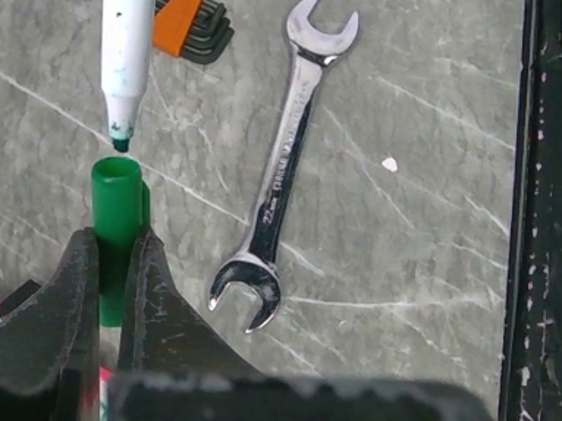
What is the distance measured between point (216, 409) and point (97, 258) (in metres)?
0.092

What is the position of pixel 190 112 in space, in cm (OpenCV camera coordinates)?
(-6.0, -6.5, 41.4)

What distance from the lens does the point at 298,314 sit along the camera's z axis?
39.0 cm

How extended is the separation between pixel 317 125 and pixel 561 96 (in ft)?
0.487

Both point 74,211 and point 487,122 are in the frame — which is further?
point 487,122

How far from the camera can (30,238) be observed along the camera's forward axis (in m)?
0.389

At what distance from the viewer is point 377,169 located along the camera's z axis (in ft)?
1.355

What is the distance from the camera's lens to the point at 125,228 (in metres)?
0.133

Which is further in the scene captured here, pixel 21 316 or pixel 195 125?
pixel 195 125

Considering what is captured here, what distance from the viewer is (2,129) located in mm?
403

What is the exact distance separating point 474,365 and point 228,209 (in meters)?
0.166

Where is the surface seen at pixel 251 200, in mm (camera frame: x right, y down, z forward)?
(-20, -7, 404)

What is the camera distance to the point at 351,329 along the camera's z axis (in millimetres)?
390

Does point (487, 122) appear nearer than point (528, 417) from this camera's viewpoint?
No

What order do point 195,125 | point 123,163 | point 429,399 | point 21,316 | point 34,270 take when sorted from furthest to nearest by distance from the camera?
1. point 195,125
2. point 34,270
3. point 123,163
4. point 21,316
5. point 429,399

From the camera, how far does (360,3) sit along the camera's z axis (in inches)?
17.24

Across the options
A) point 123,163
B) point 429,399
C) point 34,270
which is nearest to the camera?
point 429,399

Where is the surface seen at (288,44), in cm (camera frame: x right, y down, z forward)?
(0.4, -11.1, 42.8)

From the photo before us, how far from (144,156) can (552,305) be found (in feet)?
0.838

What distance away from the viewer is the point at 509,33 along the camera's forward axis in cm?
43.9

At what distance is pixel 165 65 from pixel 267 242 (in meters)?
0.139

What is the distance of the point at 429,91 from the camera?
0.426 meters

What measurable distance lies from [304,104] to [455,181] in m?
0.102
